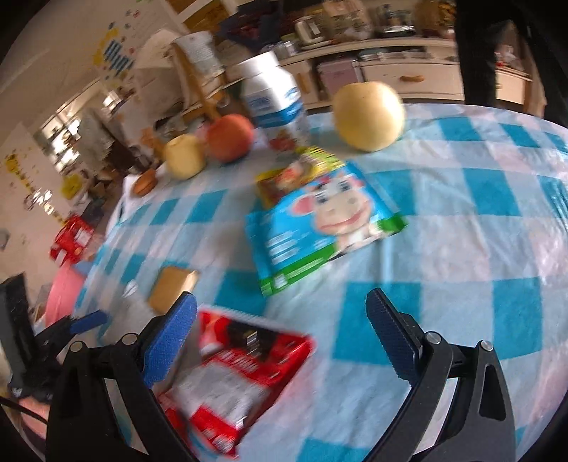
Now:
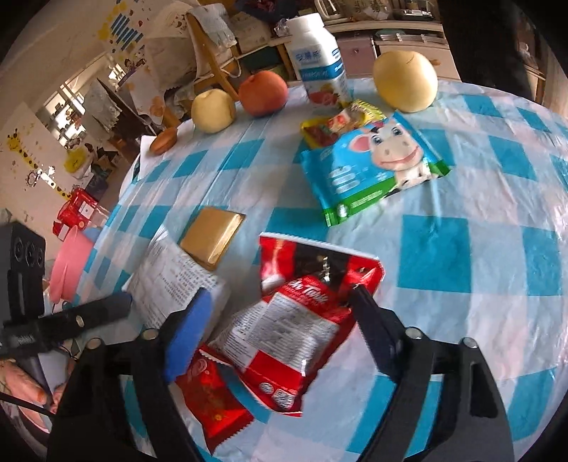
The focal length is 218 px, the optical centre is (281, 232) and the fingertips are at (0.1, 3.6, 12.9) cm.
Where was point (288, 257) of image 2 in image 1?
[221, 331]
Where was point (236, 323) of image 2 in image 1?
[182, 381]
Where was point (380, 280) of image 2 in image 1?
[308, 354]
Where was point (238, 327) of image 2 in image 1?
[183, 383]
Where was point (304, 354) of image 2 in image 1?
[241, 409]
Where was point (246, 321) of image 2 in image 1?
[190, 380]
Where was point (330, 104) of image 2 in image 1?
[288, 150]
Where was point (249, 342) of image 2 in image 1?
[194, 396]
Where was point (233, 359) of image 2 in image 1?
[181, 408]
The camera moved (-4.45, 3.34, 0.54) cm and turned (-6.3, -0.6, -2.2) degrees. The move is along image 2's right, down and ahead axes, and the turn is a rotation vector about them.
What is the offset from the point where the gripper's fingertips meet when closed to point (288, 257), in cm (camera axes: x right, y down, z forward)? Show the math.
Match in image 1: (221, 331)
Lens distortion: too large to triangulate
Depth by eye ≈ 13.4 cm
Right of the camera = (x - centre x) * depth / focal length = (288 - 281) * 13.4 / 218 = 0.4 cm
Down from the camera = (y - centre y) * depth / focal length = (257 - 232) * 13.4 / 218 = 1.5 cm
Offset = (right, down, depth) - fingertips = (0.4, 1.5, 13.4) - (0.1, 3.6, 12.9) = (0.3, -2.1, 0.5) cm
Between the fingers? no
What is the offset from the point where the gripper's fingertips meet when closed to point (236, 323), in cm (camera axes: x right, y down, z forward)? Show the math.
Match in image 1: (182, 381)
Lens distortion: too large to triangulate
Depth by eye ≈ 12.3 cm
Right of the camera ≈ -2.7 cm
Down from the camera ≈ 5.6 cm
Offset = (right, down, depth) - fingertips = (-2.7, 5.6, 12.3) - (0.1, 3.6, 12.9) = (-2.8, 2.0, -0.6) cm
Between the fingers? maybe
